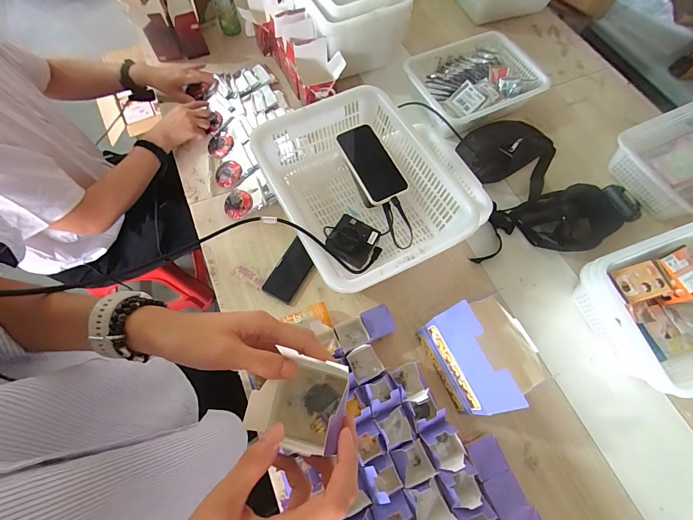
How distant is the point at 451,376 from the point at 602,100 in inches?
41.51

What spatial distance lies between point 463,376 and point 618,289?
354mm

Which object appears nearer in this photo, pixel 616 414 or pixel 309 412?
pixel 309 412

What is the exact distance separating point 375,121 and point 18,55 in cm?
87.0

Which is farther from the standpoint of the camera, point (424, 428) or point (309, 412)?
point (424, 428)

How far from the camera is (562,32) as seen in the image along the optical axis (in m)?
1.22

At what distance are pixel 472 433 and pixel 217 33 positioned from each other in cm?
139.9

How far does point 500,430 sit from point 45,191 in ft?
3.34

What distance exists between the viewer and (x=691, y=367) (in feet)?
2.02

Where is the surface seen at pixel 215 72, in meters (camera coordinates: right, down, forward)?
(-0.395, -0.562, 0.987)

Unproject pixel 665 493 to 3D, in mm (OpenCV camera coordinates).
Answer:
(608, 444, 626)

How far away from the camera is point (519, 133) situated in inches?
34.72

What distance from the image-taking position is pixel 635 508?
0.62 m

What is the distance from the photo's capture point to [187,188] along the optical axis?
86.4cm

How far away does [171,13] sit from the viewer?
97.0cm

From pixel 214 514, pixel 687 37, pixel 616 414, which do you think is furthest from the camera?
pixel 687 37

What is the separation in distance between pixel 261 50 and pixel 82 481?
1182mm

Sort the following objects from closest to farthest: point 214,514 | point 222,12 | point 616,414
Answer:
point 214,514, point 616,414, point 222,12

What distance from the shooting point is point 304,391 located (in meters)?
0.30

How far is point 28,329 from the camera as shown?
0.972ft

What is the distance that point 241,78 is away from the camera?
1014 mm

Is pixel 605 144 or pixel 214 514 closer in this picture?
pixel 214 514

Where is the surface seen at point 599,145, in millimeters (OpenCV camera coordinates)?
(747, -338, 970)
